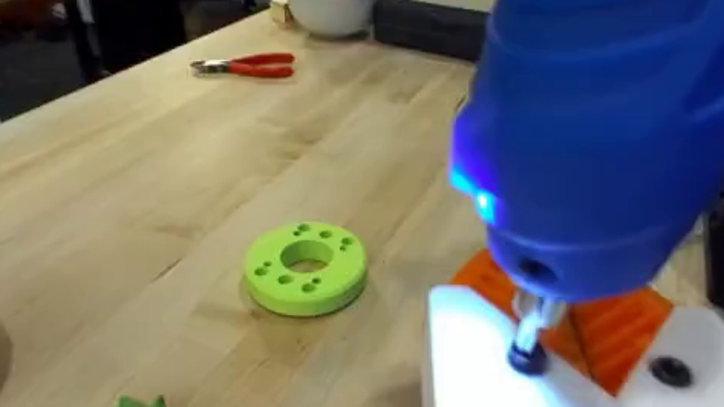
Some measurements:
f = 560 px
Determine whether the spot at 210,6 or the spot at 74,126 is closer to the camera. The spot at 74,126
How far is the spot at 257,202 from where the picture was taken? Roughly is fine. 20 inches
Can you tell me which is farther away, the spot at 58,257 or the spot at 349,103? The spot at 349,103
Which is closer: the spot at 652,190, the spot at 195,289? The spot at 652,190
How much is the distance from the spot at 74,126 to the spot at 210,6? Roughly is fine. 87 inches
